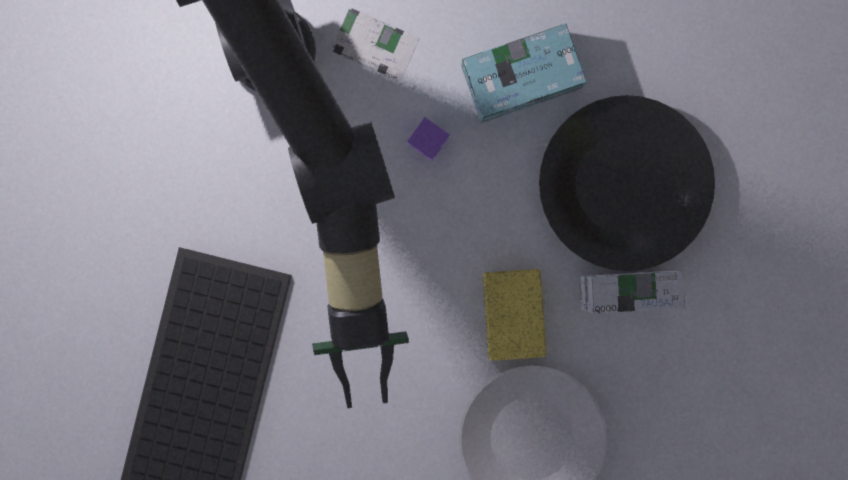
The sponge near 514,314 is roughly 6 cm across.
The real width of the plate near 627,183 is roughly 19 cm.
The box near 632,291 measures 4 cm across.
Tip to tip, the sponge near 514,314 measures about 10 cm.
